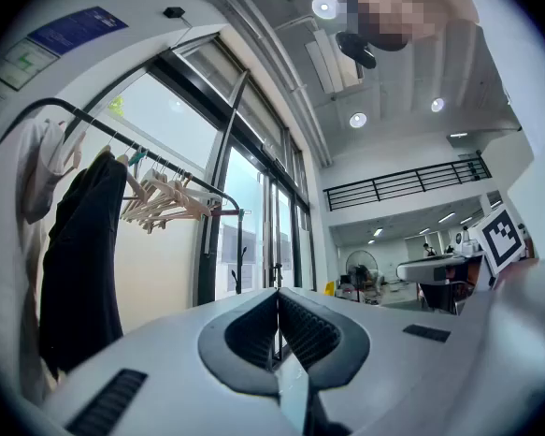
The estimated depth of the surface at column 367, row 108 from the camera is 327.8 centimetres.
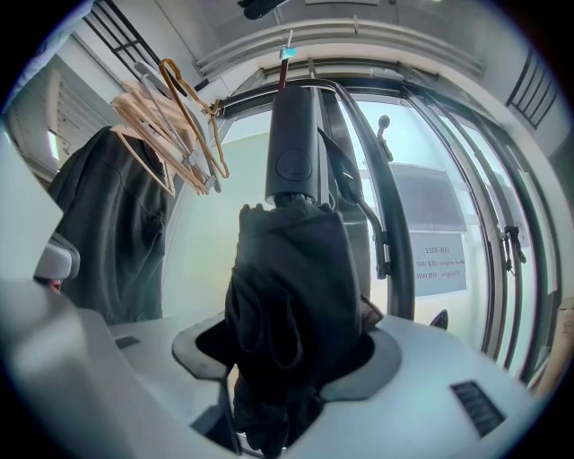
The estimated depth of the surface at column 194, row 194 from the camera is 73.0 centimetres.
